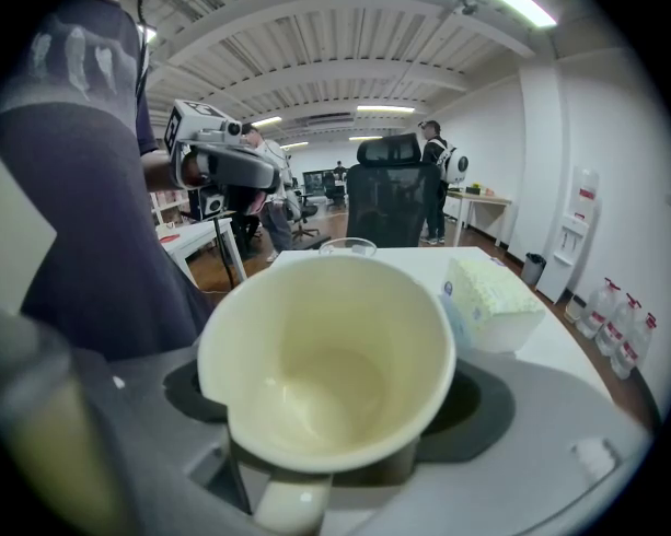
Question: Compute the depth of pixel (469, 176) in camera coordinates. (in centimetres)
Answer: ~241 centimetres

Question: how much deeper in the frame is pixel (477, 214) than pixel (390, 241)
(in centimetres)
Answer: ~163 centimetres

Question: depth of pixel (448, 222)
(in centimetres)
Answer: ~313 centimetres

Question: I want to know how far pixel (469, 176) is from pixel (390, 241). (in centimetres)
Answer: ~318 centimetres

Question: Give an estimate of the distance between pixel (448, 222) and pixel (250, 248). (in centimetres)
Answer: ~398 centimetres

